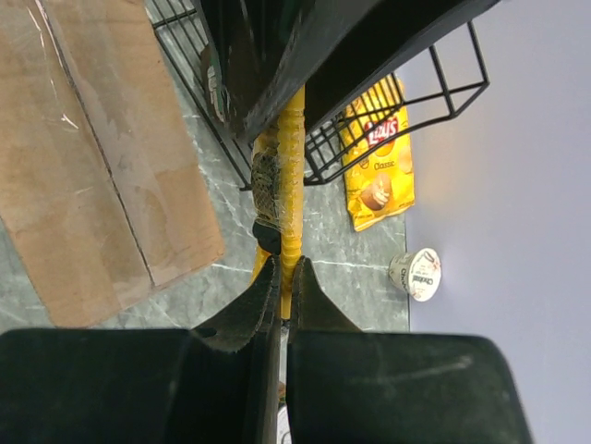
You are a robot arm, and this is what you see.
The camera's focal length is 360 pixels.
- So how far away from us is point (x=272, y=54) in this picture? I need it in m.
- 0.096 m
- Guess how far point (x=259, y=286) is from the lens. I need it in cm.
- 10.7 cm
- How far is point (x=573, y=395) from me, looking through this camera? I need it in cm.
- 50.3 cm
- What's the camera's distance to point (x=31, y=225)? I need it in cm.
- 17.3 cm
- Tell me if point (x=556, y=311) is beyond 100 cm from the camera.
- no
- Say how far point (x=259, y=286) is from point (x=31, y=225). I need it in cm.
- 13.6 cm
